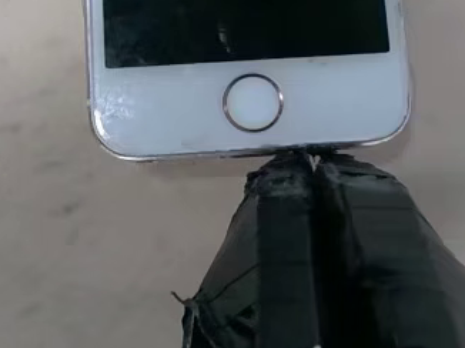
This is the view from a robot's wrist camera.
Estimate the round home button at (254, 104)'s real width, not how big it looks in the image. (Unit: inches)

Roughly 0.4 inches.

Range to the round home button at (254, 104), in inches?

Looks like 3.9 inches.

